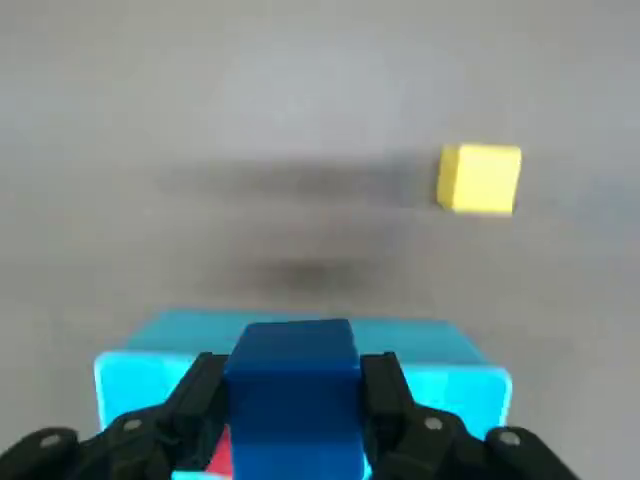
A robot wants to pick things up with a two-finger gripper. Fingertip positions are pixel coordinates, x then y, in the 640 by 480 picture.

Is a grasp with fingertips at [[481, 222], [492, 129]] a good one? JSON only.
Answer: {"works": true}

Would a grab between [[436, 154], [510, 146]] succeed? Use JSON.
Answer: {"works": true}

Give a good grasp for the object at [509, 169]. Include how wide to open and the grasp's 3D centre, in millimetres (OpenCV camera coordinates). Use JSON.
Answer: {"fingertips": [[423, 167], [518, 187]], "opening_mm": 87, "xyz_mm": [129, -58, 334]}

